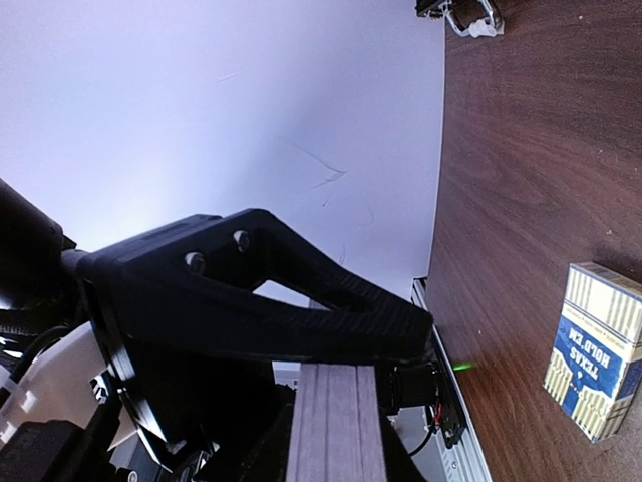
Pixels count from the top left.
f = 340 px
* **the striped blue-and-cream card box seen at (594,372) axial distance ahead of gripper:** 4 centimetres
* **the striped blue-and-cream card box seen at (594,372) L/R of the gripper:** Right
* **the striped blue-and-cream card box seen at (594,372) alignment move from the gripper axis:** Right 15 centimetres / down 4 centimetres
